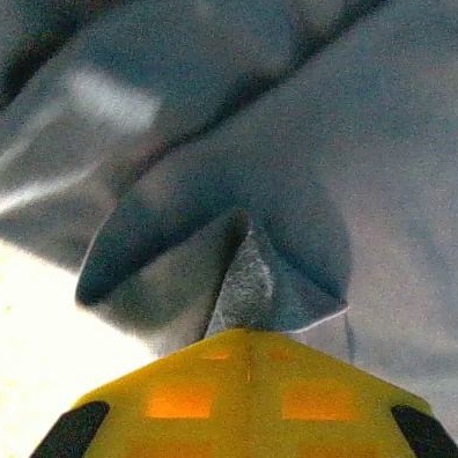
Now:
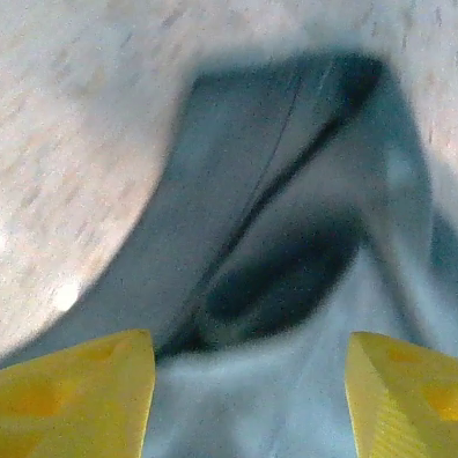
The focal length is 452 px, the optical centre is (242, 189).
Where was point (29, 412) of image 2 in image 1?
on the gripper
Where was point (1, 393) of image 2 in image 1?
on the gripper
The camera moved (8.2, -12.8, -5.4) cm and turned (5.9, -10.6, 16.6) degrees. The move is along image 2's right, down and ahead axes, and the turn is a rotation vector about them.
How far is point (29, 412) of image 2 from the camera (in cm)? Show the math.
Same point in image 1: it moves with the camera, so can't triangulate
Estimated depth: about 7.2 cm
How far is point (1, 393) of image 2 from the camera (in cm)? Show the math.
Same point in image 1: it moves with the camera, so can't triangulate
Estimated depth: about 6.7 cm
